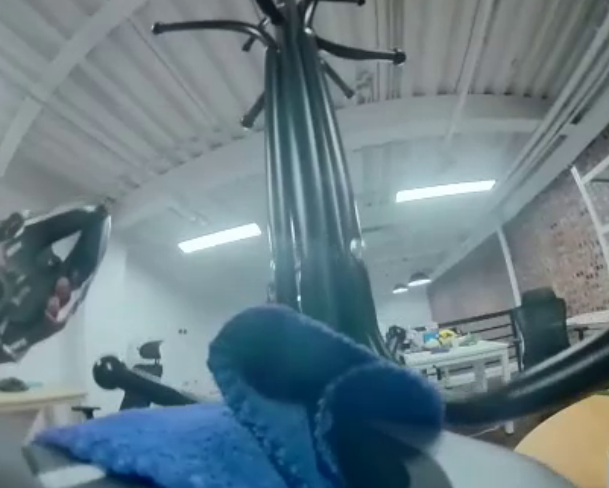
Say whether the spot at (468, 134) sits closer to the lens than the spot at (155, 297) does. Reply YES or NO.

YES

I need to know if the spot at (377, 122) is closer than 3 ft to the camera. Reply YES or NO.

NO

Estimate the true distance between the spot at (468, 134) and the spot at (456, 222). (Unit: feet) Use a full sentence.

The distance from the spot at (468, 134) to the spot at (456, 222) is 7.8 ft.

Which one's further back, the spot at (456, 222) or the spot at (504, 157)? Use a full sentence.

Of the pair the spot at (456, 222) and the spot at (504, 157), the one farther out is the spot at (456, 222).

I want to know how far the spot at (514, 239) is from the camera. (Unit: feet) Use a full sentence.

The camera depth at the spot at (514, 239) is 9.5 ft.

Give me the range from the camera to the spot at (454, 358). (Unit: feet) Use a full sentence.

The camera depth at the spot at (454, 358) is 4.7 ft.

